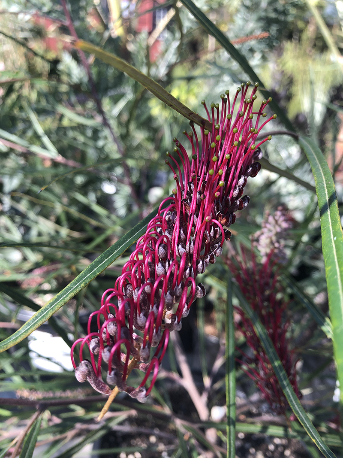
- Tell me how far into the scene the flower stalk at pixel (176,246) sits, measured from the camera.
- 10.1 cm
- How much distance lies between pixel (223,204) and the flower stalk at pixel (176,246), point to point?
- 1.9 cm
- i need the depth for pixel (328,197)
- 9.1 cm
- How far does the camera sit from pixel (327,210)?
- 8.7 cm
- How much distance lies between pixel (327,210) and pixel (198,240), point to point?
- 3.4 cm
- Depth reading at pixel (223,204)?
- 10.6 cm
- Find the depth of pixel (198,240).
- 10.0 cm
